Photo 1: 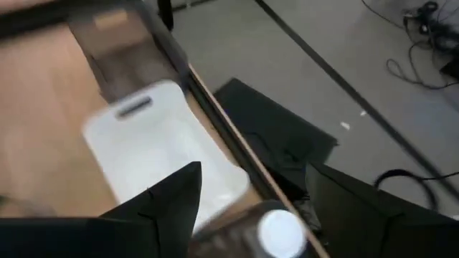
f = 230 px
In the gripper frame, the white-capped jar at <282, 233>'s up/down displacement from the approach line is 114 mm down.
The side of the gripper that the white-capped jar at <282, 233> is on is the right.
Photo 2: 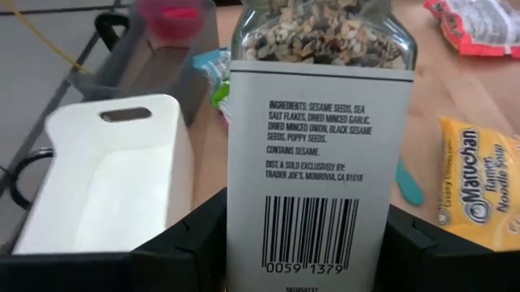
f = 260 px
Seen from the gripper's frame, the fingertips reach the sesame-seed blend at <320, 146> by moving 4 mm right, 34 mm up and 37 mm back.
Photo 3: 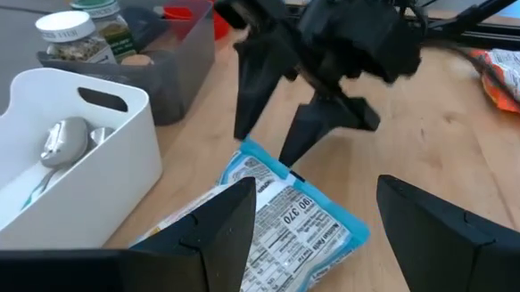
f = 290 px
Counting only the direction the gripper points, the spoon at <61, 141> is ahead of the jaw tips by 154 mm.
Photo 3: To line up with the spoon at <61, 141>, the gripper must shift left.
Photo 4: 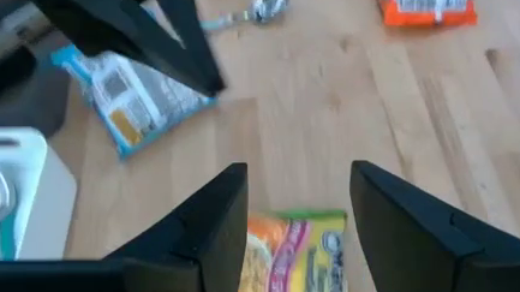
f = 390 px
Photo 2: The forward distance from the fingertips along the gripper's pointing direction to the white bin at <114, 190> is 172 mm.
